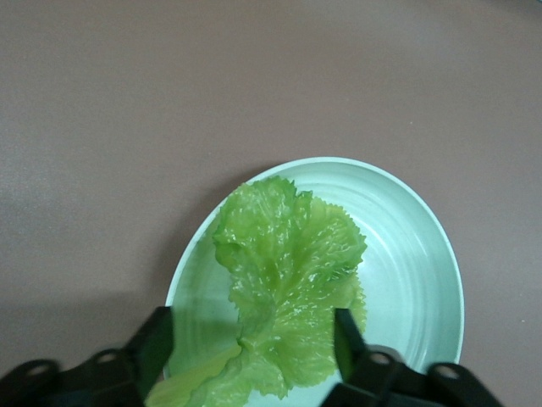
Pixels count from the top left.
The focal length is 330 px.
the spot at <139, 30> camera depth: 19.1 centimeters
which nearer the spot at <371, 345> or the spot at <478, 309>: The spot at <371, 345>
the spot at <196, 326> camera distance: 17.9 centimeters
the spot at <196, 326> to the spot at <371, 345> dist: 12.0 centimeters
closest between the spot at <209, 148> and the spot at <524, 129>: The spot at <209, 148>
range to the spot at <196, 264>: 17.6 centimeters
real distance the spot at <196, 264> to the spot at <139, 30>: 14.0 centimeters
